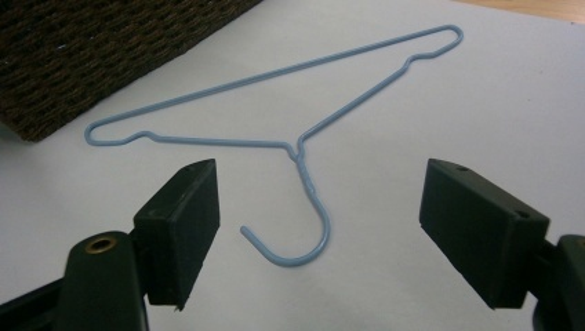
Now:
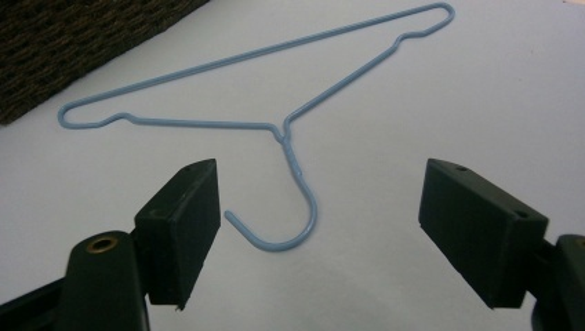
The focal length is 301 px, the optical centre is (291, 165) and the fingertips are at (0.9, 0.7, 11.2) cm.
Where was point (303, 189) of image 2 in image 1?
[316, 206]
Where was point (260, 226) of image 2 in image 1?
[274, 242]
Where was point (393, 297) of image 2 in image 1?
[405, 312]
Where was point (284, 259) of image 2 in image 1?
[298, 275]
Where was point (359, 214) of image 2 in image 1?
[371, 231]
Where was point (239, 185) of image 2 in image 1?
[255, 202]
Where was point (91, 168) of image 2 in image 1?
[114, 184]
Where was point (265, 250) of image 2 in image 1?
[280, 265]
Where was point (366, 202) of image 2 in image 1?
[378, 219]
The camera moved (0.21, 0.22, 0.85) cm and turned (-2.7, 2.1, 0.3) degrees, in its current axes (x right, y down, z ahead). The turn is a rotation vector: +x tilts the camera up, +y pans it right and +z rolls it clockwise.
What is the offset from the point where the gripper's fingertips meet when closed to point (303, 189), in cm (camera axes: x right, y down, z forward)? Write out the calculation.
Same point in image 1: (316, 206)
Lens distortion: small
Without the rotation = (316, 206) rotated by (2.7, -2.1, -0.3) degrees = (305, 191)
Disparity in x = 305 − 303 = 2 px, too small to triangulate
Depth by eye ≈ 20.4 cm
Right of the camera = (x − centre x) × depth ÷ focal length = (303 − 291) × 20.4 ÷ 301 = 0.8 cm
Down from the camera = (y − centre y) × depth ÷ focal length = (189 − 165) × 20.4 ÷ 301 = 1.6 cm
Offset = (right, down, depth) − fingertips = (0.8, 1.6, 20.4) − (0.9, 0.7, 11.2) = (-0.1, 0.9, 9.2) cm
Between the fingers? no
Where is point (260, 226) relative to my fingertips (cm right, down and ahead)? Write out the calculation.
Same point in image 1: (274, 242)
Lens distortion: small
Without the rotation = (274, 242) rotated by (2.7, -2.1, -0.3) degrees = (264, 227)
Disparity in x = 264 − 260 = 4 px, too small to triangulate
Depth by eye ≈ 19.4 cm
Right of the camera = (x − centre x) × depth ÷ focal length = (260 − 291) × 19.4 ÷ 301 = -2.0 cm
Down from the camera = (y − centre y) × depth ÷ focal length = (226 − 165) × 19.4 ÷ 301 = 3.9 cm
Offset = (right, down, depth) − fingertips = (-2.0, 3.9, 19.4) − (0.9, 0.7, 11.2) = (-2.9, 3.2, 8.2) cm
Between the fingers? no
